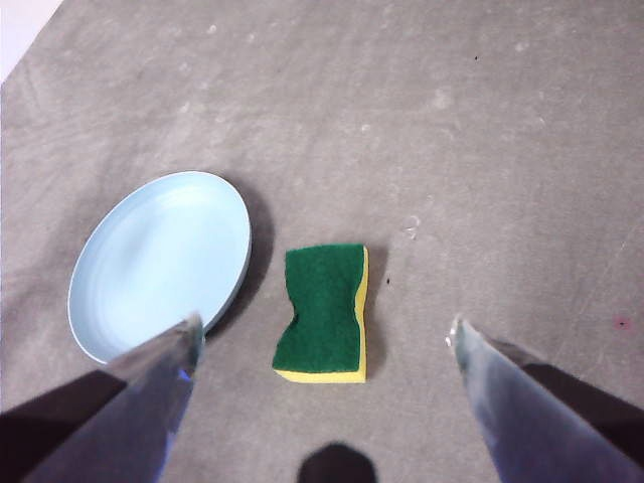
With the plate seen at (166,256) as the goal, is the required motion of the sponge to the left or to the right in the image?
left
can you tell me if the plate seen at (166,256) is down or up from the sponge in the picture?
up
